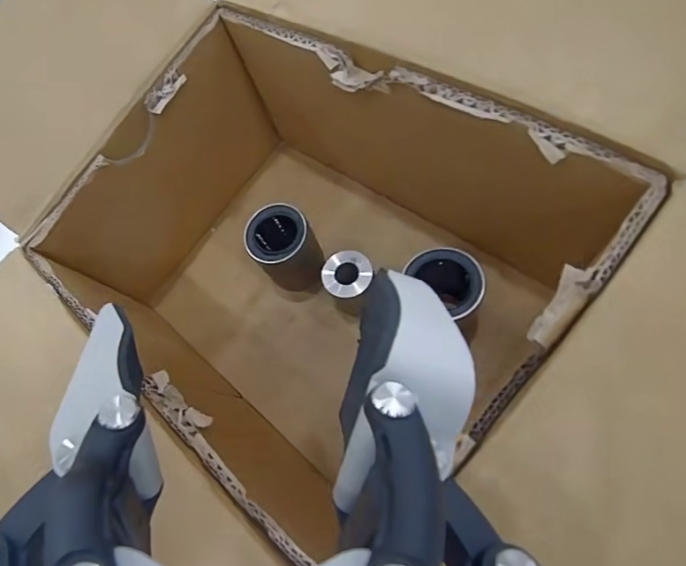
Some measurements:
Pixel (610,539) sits 15.2 cm from the camera.
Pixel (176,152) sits 32.7 cm from the camera.
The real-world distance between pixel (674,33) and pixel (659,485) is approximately 18.6 cm.
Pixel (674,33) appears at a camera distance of 20.1 cm.
